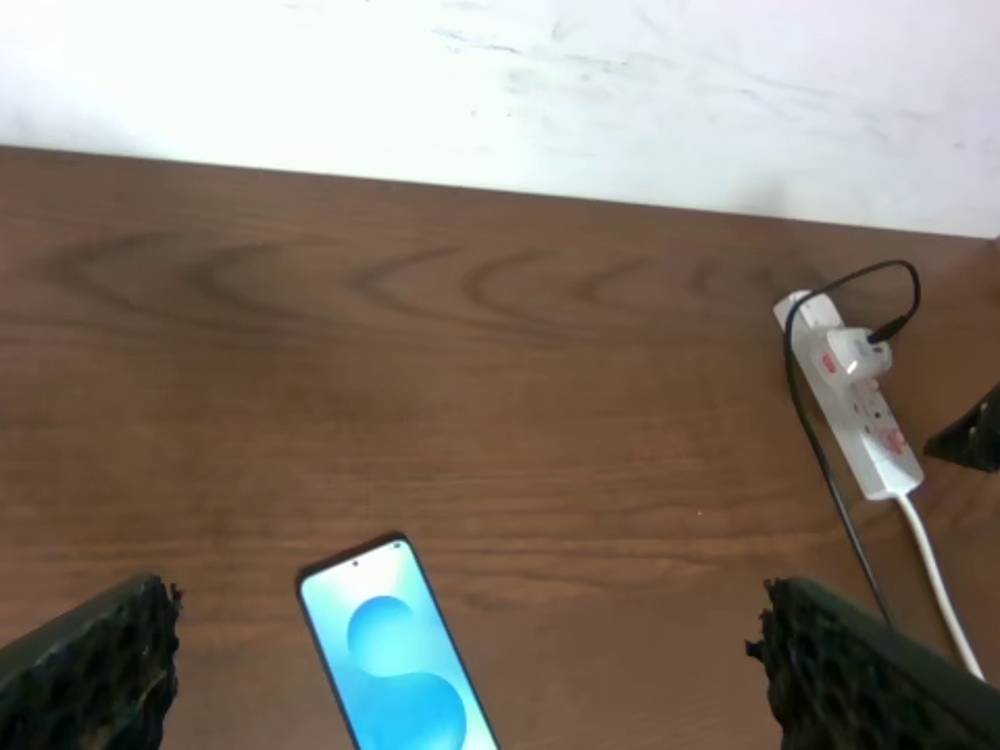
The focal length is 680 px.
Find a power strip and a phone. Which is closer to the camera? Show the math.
Power strip: at (853, 405), depth ≈ 61.3 cm
Phone: at (394, 669), depth ≈ 39.2 cm
Compare the depths: 39.2 < 61.3
Closer to the camera: phone
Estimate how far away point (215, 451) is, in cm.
41.9
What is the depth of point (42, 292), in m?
0.42
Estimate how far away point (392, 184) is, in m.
0.57
